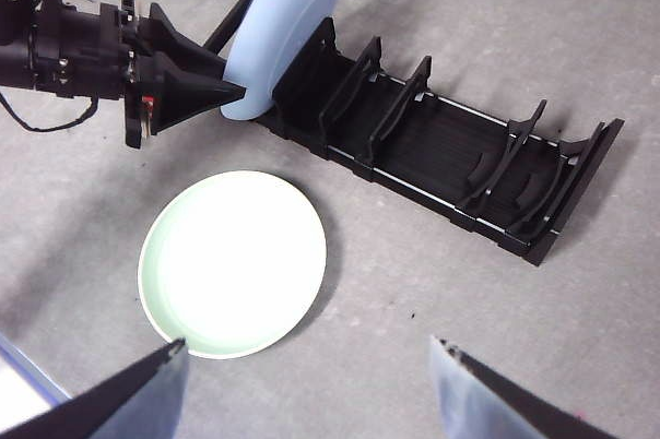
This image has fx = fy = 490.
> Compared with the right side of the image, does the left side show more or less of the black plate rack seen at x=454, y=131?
less
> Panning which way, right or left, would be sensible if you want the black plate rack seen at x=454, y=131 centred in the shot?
right
